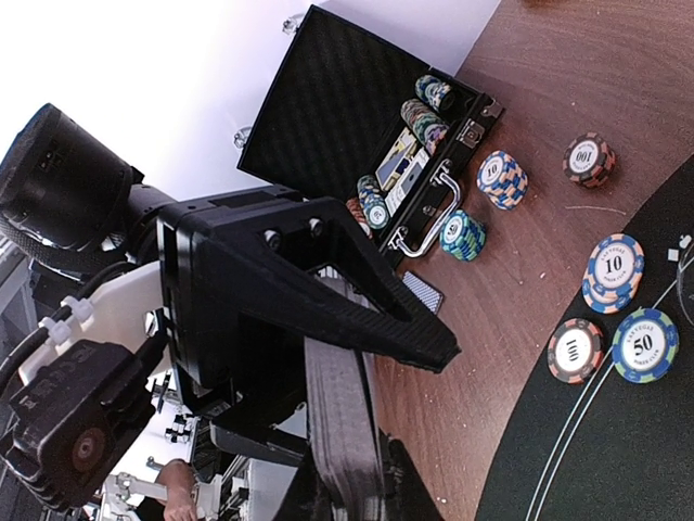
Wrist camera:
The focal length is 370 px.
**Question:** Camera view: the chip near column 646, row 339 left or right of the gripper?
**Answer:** right

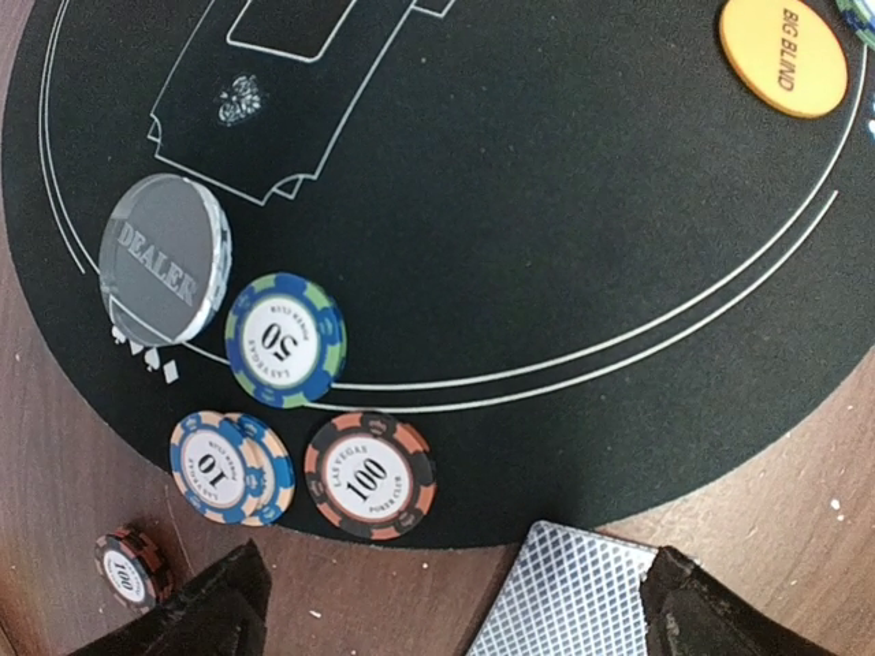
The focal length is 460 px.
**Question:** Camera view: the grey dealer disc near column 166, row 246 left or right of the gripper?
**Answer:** left

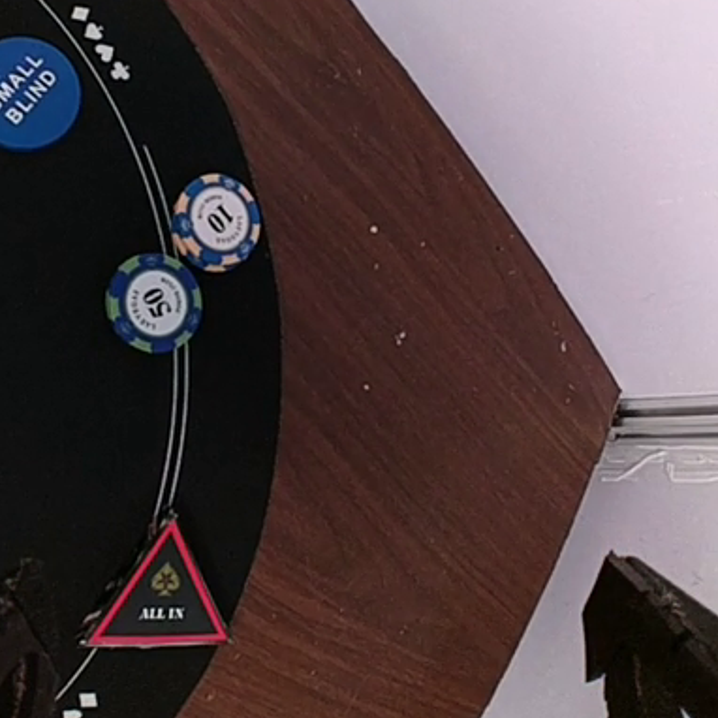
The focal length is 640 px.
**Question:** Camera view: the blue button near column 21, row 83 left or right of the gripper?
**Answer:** left

